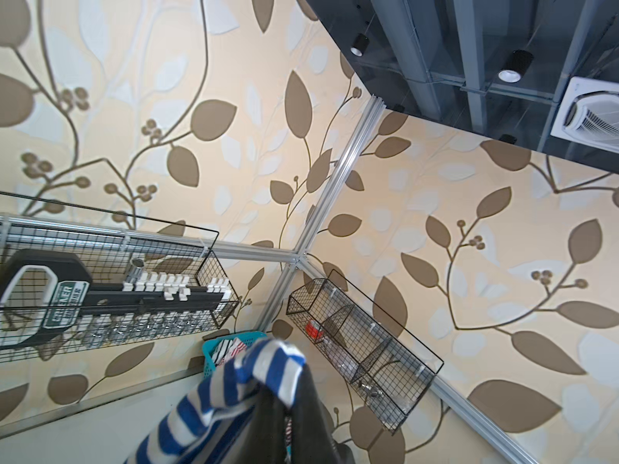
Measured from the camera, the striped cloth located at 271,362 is 87 mm away.
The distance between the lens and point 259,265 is 806 mm.
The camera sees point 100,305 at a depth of 335 mm.
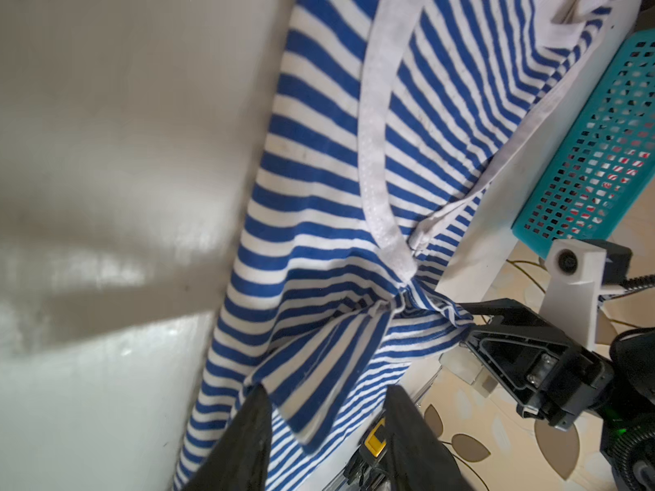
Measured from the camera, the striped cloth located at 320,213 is 102 mm away.
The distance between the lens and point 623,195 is 344 mm.
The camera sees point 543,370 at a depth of 245 mm.
